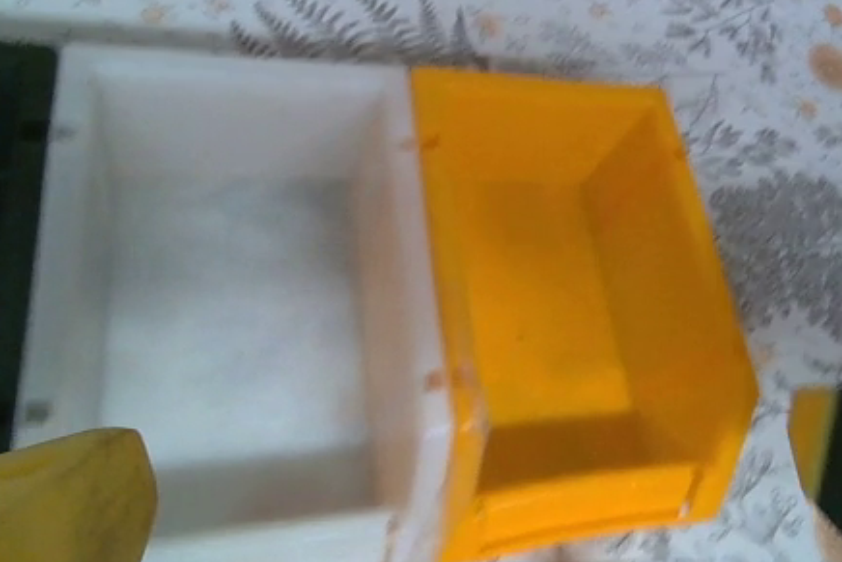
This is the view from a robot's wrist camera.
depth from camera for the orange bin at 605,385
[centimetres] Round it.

It's roughly 35 centimetres from the lens.

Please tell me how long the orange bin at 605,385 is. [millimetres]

around 181 millimetres

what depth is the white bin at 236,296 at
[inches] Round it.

That's 12 inches.

